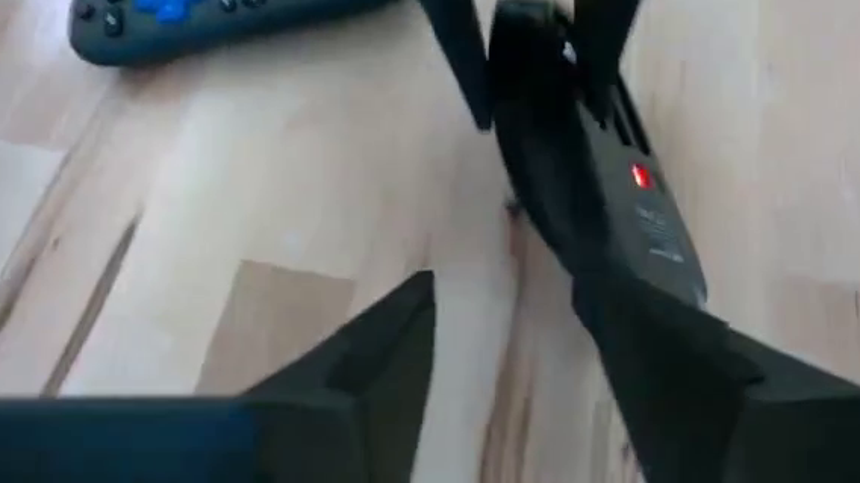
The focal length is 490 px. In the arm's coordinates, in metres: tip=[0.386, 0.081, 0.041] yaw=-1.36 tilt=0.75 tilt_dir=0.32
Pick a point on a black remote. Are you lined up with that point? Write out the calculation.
Black remote: pixel (156, 12)
Going straight down, the gripper lands at: (516, 330)
Error right in the image ~ -0.134 m
Error up in the image ~ 0.119 m
Image right, in the arm's axes = (cos(yaw), sin(yaw)) = (cos(-1.36), sin(-1.36)) = (0.209, -0.978)
Image up, in the arm's axes = (-sin(yaw), cos(yaw)) = (0.978, 0.209)
Move = error right * image right + error up * image up = -0.134 * (0.209, -0.978) + 0.119 * (0.978, 0.209) = (0.088, 0.156) m
Goal = tip + move = (0.386, 0.081) + (0.088, 0.156) = (0.474, 0.237) m
Length of the move = sqrt(0.088**2 + 0.156**2) = 0.179 m
Lined up (within 0.02 m)? 0.179 >= 0.02, so no
